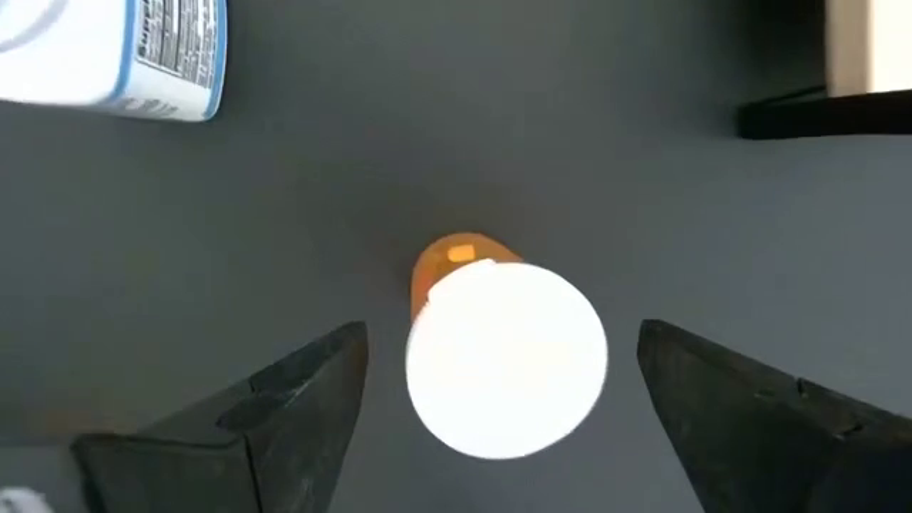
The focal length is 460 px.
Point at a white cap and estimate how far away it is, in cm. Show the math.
Pixel: (508, 342)
Opposite edges: (406, 359), (607, 359)
Size in the image = 607 − 406 = 201 px
Real size ≈ 4.3 cm
Distance = focal length × real size / size in the image = 460 × 4.3 / 201 = 9.8 cm
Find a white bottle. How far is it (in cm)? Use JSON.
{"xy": [157, 69], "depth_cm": 10.0}
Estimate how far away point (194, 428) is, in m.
0.058
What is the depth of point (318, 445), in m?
0.077
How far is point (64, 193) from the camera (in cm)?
13.7
